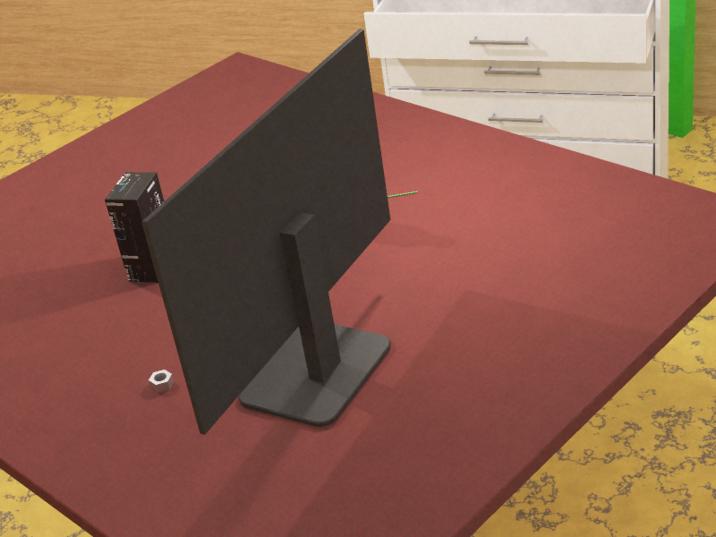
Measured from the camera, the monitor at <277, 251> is 1.74 m away.
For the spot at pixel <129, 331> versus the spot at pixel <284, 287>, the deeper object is the spot at pixel <129, 331>.
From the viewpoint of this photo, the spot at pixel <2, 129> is 4.84 m away.
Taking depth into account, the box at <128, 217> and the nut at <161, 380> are 0.32 m apart.
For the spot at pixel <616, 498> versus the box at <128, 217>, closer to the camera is the box at <128, 217>.
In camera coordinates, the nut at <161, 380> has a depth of 1.94 m.
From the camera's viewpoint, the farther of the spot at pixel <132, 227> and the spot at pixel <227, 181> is the spot at pixel <132, 227>.
